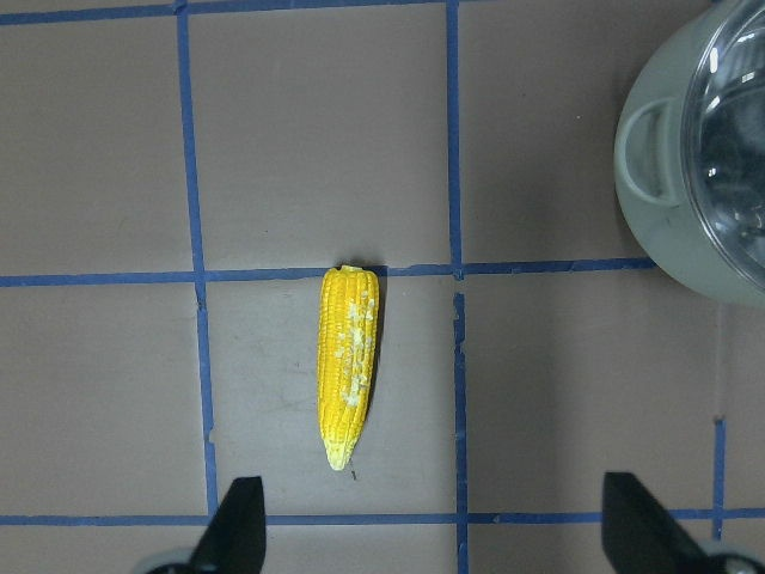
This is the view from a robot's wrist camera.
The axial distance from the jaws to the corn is 30.4 cm.
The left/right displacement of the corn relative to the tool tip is 4.8 cm to the left.
